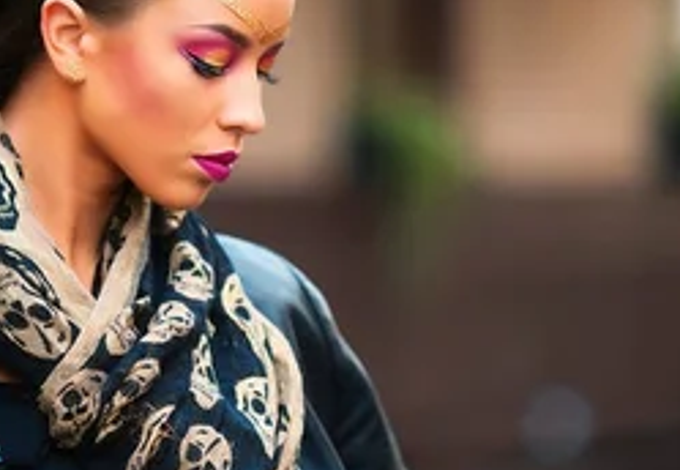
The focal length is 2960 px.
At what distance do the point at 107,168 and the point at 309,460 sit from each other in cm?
38

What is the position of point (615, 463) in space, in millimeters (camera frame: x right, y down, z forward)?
(1360, 1125, 14623)

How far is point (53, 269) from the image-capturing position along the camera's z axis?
2.56 m

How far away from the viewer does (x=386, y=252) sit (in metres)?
12.8

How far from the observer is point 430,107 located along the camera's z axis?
13002 mm

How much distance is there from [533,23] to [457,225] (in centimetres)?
173

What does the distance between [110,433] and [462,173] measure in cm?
1049

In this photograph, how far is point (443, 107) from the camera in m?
13.3

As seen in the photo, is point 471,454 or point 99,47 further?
point 471,454

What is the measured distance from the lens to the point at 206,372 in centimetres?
264

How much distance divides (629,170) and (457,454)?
246 centimetres

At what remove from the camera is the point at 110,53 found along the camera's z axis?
259 cm

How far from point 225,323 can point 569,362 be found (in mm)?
11507

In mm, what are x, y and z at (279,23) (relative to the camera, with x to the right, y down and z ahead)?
(-53, -186, 2610)

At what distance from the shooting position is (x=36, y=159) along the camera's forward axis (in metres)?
2.66

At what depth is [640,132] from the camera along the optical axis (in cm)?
1535

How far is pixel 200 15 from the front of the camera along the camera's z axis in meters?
2.56

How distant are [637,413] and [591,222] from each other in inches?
42.7

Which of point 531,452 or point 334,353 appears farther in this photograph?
point 531,452

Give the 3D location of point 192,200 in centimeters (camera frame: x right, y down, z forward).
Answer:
(-13, -3, 261)

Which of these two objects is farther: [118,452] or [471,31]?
[471,31]
